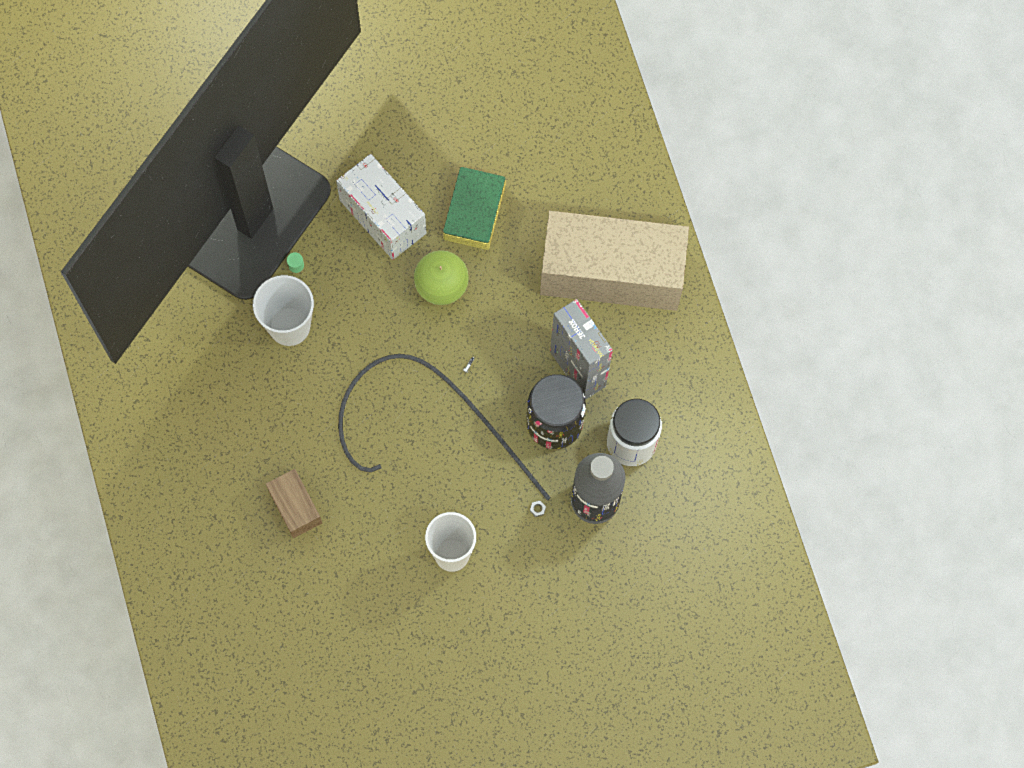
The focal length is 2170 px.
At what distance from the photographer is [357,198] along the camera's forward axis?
3.05 m

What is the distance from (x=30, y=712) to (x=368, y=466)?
916 millimetres

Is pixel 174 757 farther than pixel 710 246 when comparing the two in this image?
No

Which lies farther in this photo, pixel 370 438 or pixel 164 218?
pixel 370 438

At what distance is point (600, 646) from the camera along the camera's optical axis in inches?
116.38

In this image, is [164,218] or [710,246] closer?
[164,218]

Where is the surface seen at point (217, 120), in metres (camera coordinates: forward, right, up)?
(2.786, -0.377, 0.338)

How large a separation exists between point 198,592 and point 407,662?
302 mm

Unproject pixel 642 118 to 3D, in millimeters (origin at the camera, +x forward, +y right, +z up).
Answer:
(3177, 191, 388)

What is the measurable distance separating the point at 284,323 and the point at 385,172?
257 millimetres

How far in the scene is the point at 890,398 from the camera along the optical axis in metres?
3.75

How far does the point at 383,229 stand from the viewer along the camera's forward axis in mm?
3040

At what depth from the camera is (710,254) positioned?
381.7 cm

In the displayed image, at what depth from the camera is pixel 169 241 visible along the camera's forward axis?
9.458 ft

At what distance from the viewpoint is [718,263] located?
3813 mm

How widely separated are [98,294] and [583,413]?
66.7cm

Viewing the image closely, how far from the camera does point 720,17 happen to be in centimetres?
394.7
